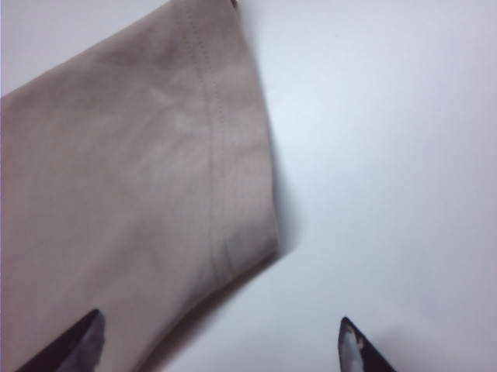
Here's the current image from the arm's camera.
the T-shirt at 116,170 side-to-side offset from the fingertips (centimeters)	left by 6.2
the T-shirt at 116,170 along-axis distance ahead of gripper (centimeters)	9.3
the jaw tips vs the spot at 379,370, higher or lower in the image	higher
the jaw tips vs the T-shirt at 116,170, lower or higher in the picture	lower
